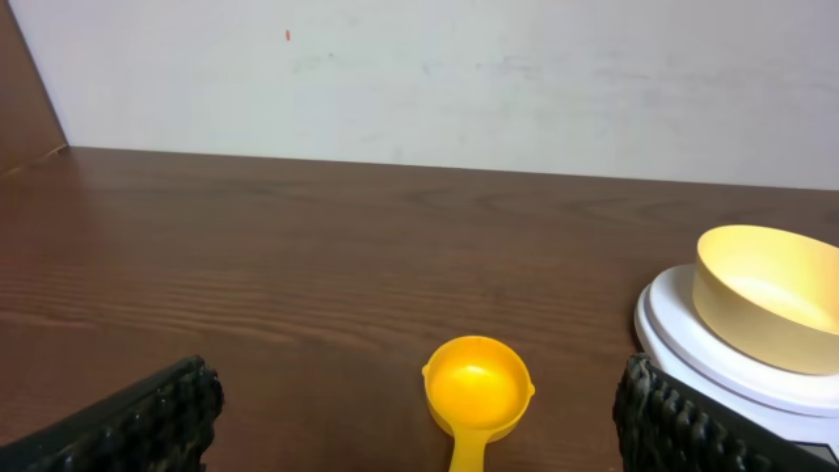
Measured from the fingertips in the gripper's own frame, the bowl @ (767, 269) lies 26.4 cm right, 9.3 cm down and 20.9 cm forward.
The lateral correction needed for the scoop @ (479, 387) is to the right.
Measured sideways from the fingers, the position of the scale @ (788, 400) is 21.9 cm right.
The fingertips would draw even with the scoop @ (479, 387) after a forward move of 13.8 cm.
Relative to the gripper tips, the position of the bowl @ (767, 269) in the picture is higher.
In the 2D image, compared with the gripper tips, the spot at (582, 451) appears lower.
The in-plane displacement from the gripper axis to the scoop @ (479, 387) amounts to 3.7 cm right and 14.1 cm down.
